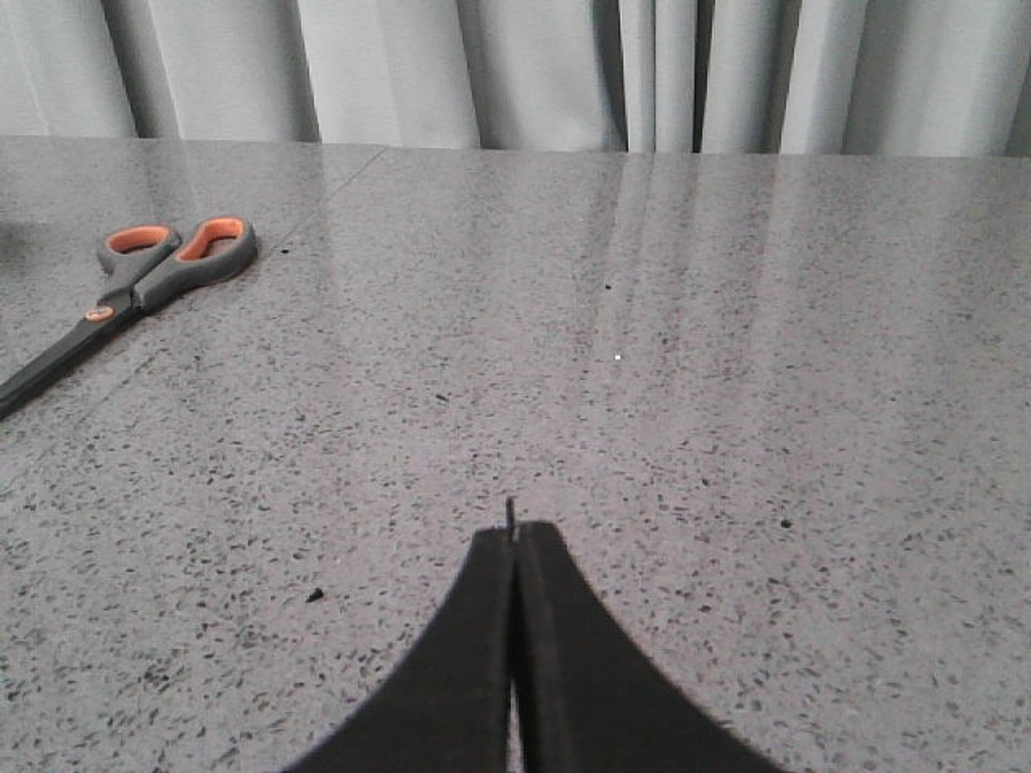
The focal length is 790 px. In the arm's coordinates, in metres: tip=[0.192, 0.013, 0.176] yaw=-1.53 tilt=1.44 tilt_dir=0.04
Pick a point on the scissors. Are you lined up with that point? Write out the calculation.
Scissors: pixel (134, 293)
Spot straight below the gripper: below the picture
Error right in the picture ≈ -0.173 m
Error up in the picture ≈ 0.248 m
Picture right, in the arm's axes = (cos(yaw), sin(yaw)) = (cos(-1.53), sin(-1.53)) = (0.041, -0.999)
Picture up, in the arm's axes = (-sin(yaw), cos(yaw)) = (0.999, 0.041)
Move = error right × picture right + error up × picture up = -0.173 × (0.041, -0.999) + 0.248 × (0.999, 0.041) = (0.241, 0.183) m
Goal = tip + move = (0.192, 0.013) + (0.241, 0.183) = (0.433, 0.196) m
Distance to move = √(0.241² + 0.183²) = 0.303 m
Lined up (within 0.02 m)? 0.303 ≥ 0.02, so no
